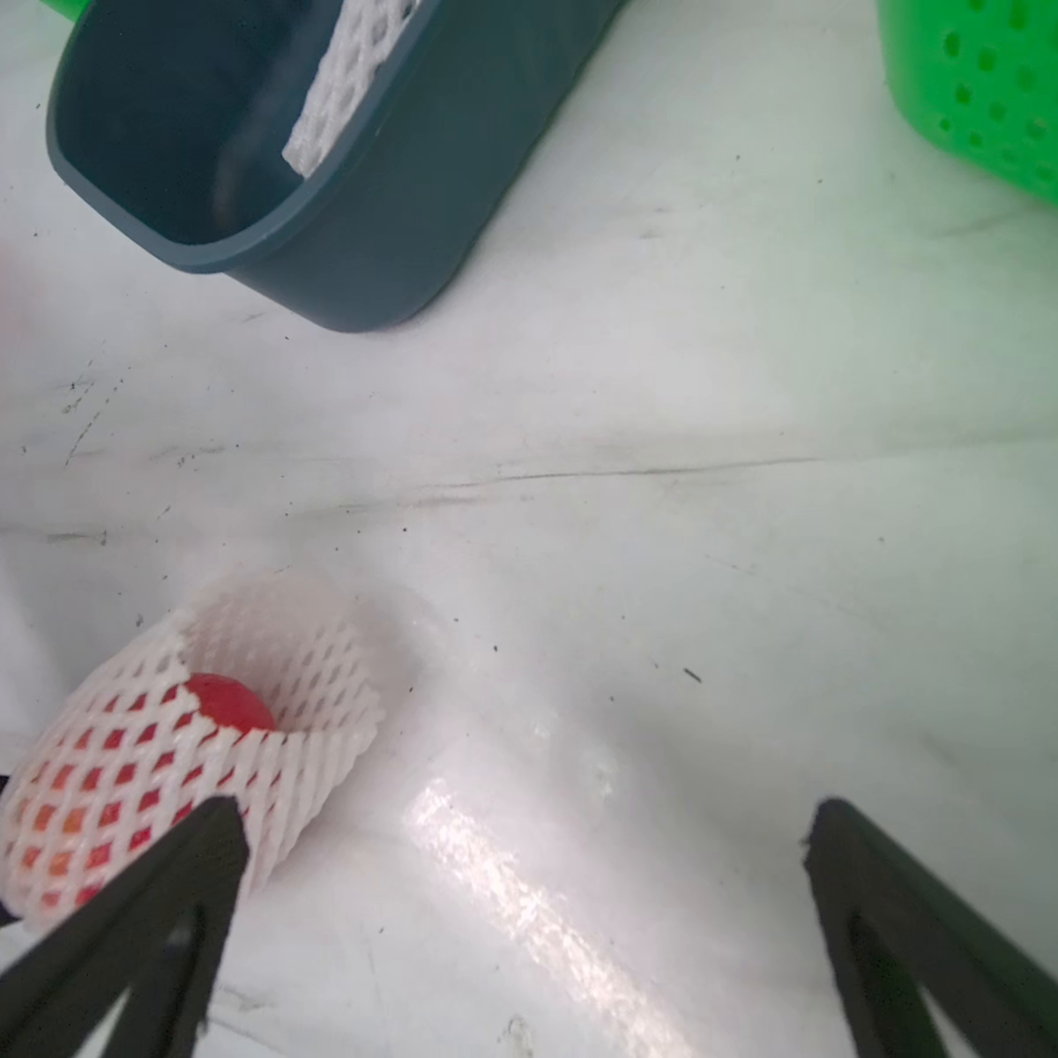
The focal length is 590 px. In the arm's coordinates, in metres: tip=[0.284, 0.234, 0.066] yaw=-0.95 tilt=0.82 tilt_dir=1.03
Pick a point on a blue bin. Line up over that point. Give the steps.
Blue bin: at (182, 82)
Spot straight below the gripper: (619, 792)
Gap right in the image ≈ -0.154 m
Gap up in the image ≈ 0.235 m
Image right, in the arm's axes = (cos(yaw), sin(yaw)) = (cos(-0.95), sin(-0.95)) = (0.582, -0.813)
Image up, in the arm's axes = (-sin(yaw), cos(yaw)) = (0.813, 0.582)
Move = gap right × image right + gap up × image up = -0.154 × (0.582, -0.813) + 0.235 × (0.813, 0.582) = (0.101, 0.262) m
Target = tip + move = (0.284, 0.234) + (0.101, 0.262) = (0.385, 0.496) m
Length of the move = √(0.101² + 0.262²) = 0.281 m
Lined up already (within 0.02 m)? 0.281 ≥ 0.02, so no
